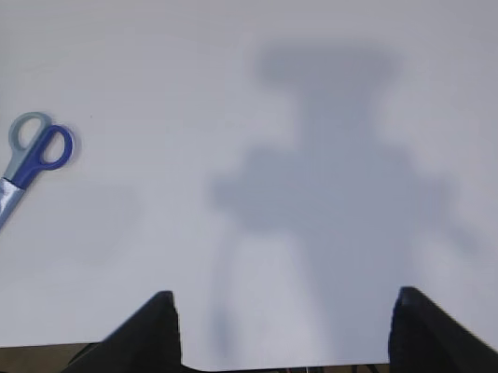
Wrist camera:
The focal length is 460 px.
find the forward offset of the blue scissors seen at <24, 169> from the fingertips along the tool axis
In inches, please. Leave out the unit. 9
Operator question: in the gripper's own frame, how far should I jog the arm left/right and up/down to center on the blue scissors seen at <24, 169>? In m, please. left 0.19, down 0.04
